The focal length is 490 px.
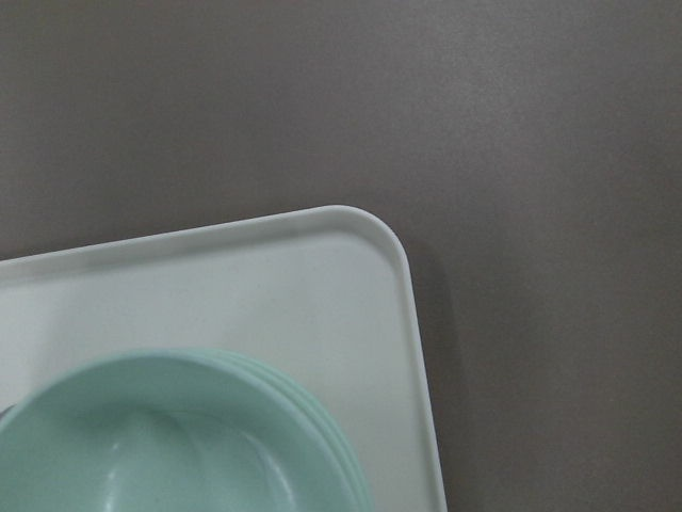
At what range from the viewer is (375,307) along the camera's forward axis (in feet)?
0.758

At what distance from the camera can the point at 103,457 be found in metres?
0.210

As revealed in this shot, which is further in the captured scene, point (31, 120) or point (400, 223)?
point (31, 120)

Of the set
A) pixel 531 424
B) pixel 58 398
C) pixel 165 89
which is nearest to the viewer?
pixel 58 398

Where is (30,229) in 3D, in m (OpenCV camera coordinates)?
(-0.168, -0.013, 0.264)

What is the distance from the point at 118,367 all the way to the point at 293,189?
114 millimetres

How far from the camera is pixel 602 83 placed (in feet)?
0.782

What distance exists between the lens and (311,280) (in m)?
0.237

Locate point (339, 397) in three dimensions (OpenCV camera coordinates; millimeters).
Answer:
(-1, 66, 226)

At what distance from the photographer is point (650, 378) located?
0.215 meters

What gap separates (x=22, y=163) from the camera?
271mm

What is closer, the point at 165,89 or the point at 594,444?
the point at 594,444

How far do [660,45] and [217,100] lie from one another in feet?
0.731

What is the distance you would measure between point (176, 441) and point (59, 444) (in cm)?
4.6

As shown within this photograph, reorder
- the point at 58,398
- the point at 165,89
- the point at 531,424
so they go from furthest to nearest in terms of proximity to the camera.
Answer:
1. the point at 165,89
2. the point at 531,424
3. the point at 58,398

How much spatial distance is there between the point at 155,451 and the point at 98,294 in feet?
0.282

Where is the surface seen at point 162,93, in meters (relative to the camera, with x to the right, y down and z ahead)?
(-0.098, -0.087, 0.268)

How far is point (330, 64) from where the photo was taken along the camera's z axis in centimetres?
25.8

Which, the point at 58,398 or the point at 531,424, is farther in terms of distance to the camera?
the point at 531,424

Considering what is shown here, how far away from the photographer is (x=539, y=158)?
0.236 metres

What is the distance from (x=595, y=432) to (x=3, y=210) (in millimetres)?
316

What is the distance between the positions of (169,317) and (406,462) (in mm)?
131

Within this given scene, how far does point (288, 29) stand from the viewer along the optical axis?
0.264 m
